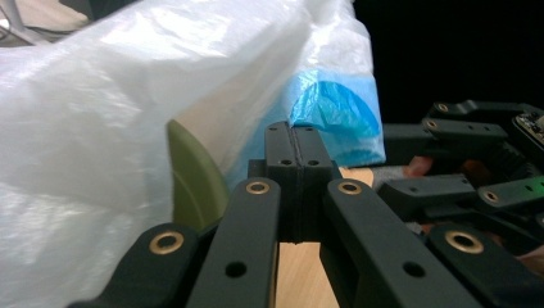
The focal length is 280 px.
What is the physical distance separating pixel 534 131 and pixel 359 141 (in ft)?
0.31

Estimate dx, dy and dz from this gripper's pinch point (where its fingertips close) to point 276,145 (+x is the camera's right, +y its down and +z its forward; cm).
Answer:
(-0.3, 0.2, -0.7)

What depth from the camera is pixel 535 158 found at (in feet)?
0.47

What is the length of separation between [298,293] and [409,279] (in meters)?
0.30

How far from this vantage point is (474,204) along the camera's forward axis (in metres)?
0.13

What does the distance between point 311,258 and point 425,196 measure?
0.25 meters

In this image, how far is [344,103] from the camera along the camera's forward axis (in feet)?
0.42

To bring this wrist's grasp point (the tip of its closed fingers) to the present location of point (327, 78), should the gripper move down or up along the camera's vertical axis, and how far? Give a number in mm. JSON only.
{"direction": "up", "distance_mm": 33}

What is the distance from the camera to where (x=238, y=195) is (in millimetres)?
75

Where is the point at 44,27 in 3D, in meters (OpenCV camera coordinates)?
(-1.405, -0.781, 1.705)

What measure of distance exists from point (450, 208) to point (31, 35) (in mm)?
2188

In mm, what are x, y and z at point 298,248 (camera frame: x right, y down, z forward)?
(34, 120, 355)

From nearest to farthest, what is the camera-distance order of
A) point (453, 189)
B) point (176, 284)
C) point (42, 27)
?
point (176, 284) → point (453, 189) → point (42, 27)

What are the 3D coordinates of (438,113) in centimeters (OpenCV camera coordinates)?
(10.7, -2.6, 17.8)

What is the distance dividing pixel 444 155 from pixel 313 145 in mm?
111

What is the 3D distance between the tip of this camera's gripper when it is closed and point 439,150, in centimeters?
11.0

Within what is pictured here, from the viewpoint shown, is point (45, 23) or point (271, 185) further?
point (45, 23)

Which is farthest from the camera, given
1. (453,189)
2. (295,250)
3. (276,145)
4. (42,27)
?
(42,27)

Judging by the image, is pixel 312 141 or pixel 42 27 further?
pixel 42 27

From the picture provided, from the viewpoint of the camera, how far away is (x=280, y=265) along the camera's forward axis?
333mm

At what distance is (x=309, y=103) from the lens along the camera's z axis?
129 mm

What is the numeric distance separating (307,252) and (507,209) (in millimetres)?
256

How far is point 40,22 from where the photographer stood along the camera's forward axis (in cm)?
174.4

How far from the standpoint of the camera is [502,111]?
164 mm

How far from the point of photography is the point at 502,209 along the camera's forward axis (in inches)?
4.93

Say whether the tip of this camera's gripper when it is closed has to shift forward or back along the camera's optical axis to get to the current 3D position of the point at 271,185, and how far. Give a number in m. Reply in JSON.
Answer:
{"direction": "back", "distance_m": 0.028}

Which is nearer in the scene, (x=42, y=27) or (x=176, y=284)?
(x=176, y=284)
